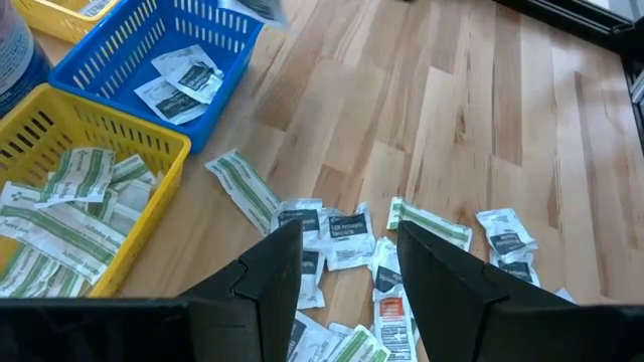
- Is the claim 'the yellow bin at (56, 122) is not on the left side of the photo' correct?
A: yes
B: no
- B
- If an object sitting exactly at the photo's centre swapped places with the yellow bin at (56, 122), which way would the yellow bin at (56, 122) move, right or left?
A: left
B: right
- B
